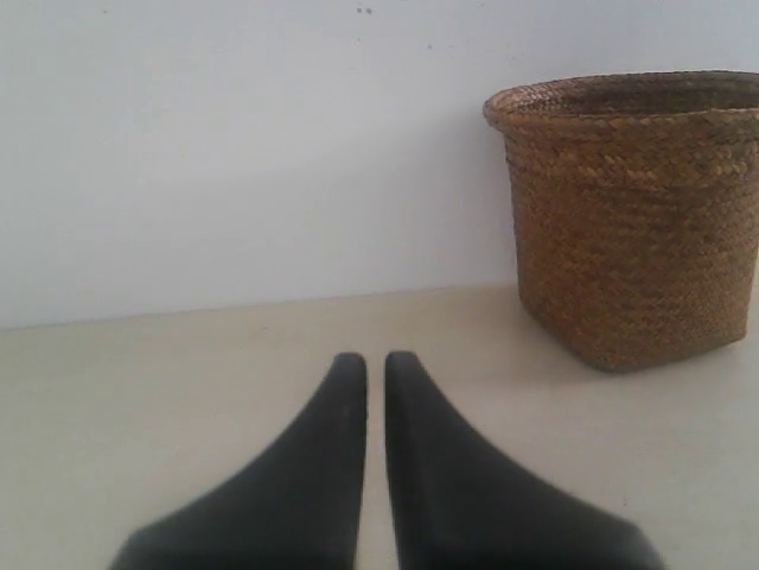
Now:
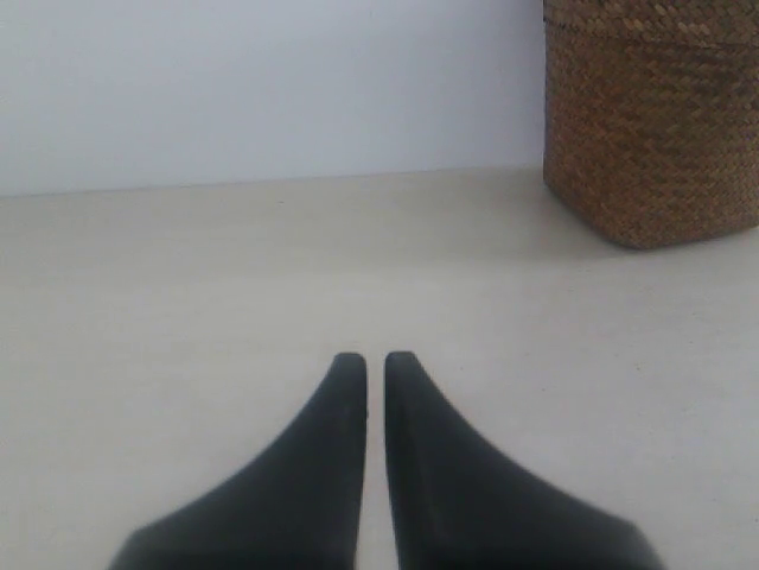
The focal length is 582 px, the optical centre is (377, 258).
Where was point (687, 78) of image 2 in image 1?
[641, 217]
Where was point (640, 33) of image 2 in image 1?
[595, 179]
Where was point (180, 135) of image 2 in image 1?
[166, 269]
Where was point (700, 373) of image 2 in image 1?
[686, 508]
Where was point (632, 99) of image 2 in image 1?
[593, 234]
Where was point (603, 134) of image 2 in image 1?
[570, 265]
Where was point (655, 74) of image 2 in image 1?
[611, 213]
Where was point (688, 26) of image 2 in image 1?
[636, 173]
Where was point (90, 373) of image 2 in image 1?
[68, 534]
